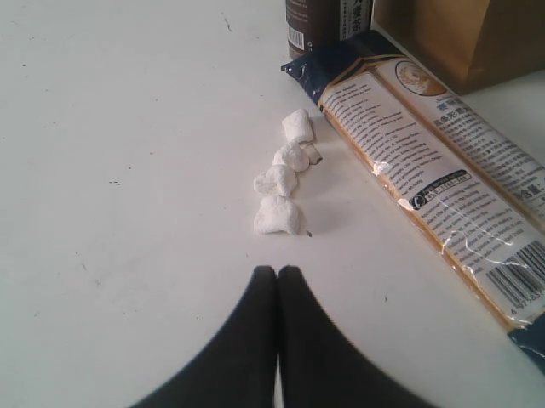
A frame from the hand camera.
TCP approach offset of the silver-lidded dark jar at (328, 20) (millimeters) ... 257
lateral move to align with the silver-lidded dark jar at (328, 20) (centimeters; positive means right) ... 4
